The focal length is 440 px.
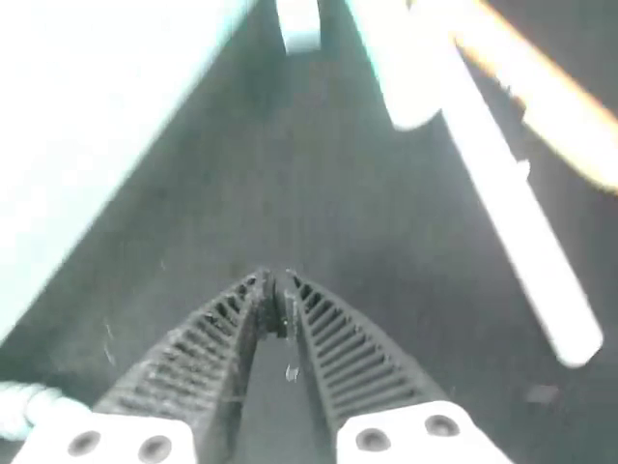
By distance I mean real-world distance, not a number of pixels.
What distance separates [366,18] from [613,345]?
165 mm

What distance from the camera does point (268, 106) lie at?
195 mm

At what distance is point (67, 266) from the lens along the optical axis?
0.571 feet

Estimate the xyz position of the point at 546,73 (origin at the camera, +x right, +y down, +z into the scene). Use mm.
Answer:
(107, -68, 195)

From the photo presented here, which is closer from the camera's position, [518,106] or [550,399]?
[550,399]

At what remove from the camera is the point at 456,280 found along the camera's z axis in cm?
17.1

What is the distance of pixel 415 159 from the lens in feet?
0.613

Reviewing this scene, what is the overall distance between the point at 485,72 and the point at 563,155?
0.162ft

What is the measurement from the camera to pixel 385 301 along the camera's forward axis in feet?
0.555

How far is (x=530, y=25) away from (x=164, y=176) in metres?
0.181

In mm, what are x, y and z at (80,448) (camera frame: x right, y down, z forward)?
(-37, 37, 72)

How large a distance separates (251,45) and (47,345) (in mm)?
152

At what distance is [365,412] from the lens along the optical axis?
8.1 centimetres

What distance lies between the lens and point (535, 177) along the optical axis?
0.601 ft

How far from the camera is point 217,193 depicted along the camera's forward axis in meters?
0.183

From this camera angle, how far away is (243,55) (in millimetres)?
202

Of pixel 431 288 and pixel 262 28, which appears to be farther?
pixel 262 28

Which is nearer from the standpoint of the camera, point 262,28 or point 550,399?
point 550,399

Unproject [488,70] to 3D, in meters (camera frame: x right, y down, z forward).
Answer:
(0.083, -0.071, 0.199)

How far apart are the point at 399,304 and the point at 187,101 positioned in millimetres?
126

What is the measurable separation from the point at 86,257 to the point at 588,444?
19.9cm
